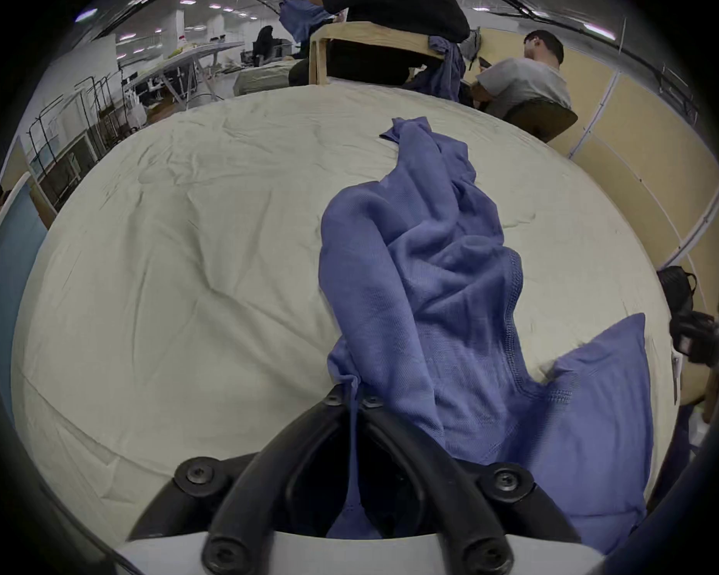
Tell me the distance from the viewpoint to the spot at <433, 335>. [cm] That's 11.0 centimeters.
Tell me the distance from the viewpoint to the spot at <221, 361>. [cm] That's 9.5 centimeters.
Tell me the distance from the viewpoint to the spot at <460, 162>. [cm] That's 19.3 centimeters.
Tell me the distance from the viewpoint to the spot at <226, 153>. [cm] That's 19.1 centimeters.
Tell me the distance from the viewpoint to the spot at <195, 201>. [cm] That's 14.8 centimeters.
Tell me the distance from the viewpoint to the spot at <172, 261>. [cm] That's 11.9 centimeters.
